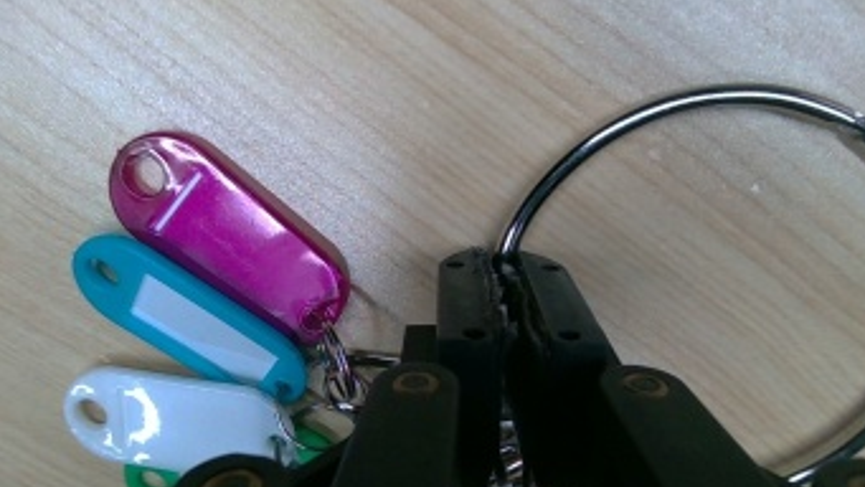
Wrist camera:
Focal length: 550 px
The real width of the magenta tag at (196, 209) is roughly 2 centimeters.
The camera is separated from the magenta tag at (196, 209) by 10 centimeters.
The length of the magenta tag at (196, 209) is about 5 centimeters.
